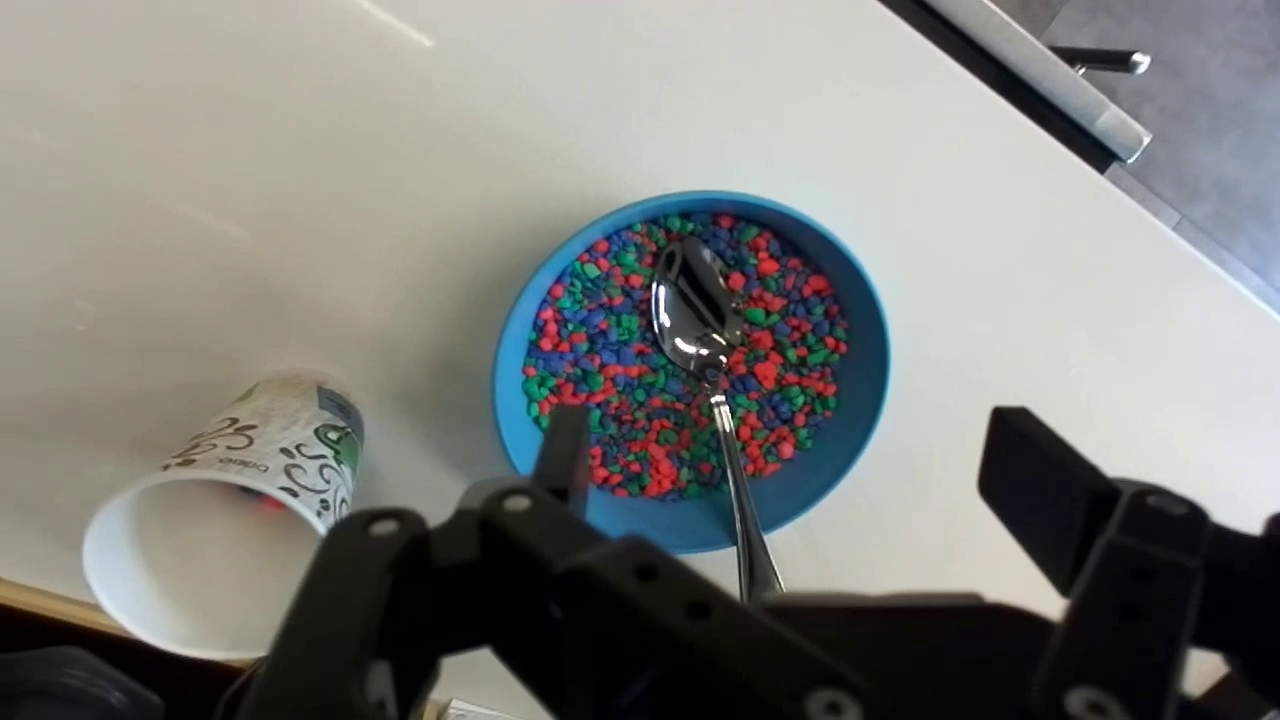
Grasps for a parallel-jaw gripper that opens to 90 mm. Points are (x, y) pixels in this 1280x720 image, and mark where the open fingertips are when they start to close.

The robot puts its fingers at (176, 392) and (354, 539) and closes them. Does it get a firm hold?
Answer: Yes

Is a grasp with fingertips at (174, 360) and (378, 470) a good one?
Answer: No

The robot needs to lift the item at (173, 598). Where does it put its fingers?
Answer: [[120, 446], [315, 602]]

